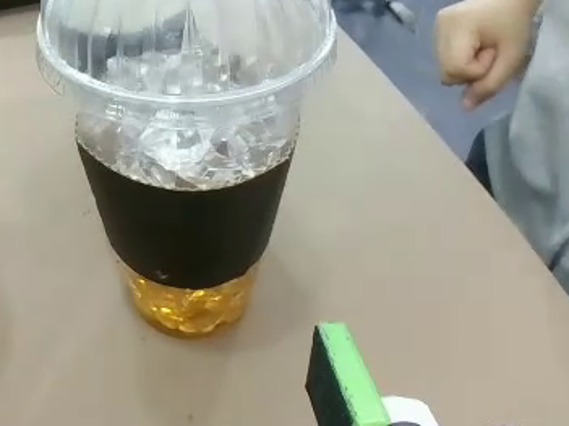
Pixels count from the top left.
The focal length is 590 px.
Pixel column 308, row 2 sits 15.5 cm from the camera.
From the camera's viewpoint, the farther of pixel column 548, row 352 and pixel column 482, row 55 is pixel column 482, row 55.
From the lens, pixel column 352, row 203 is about 32.8 cm away.
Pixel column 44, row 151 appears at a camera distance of 32.9 cm.
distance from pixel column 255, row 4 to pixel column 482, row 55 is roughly 38.2 cm
